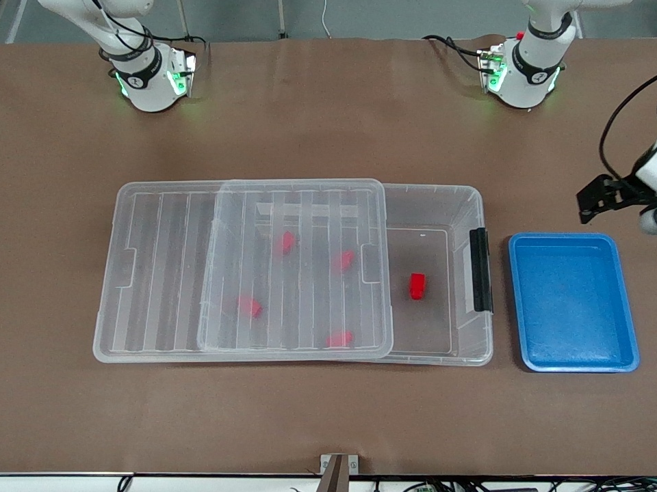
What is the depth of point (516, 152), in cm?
123.8
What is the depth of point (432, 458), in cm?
96.8
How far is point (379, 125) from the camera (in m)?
1.27
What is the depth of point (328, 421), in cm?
100.2
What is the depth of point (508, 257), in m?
1.11
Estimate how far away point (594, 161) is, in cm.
122.1
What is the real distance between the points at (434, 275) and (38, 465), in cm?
98.3
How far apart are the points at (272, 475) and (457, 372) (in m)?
0.47
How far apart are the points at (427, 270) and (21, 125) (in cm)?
121.1
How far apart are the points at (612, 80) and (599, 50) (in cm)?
11.9
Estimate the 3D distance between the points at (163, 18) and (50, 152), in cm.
163.8
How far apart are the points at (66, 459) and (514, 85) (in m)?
1.43
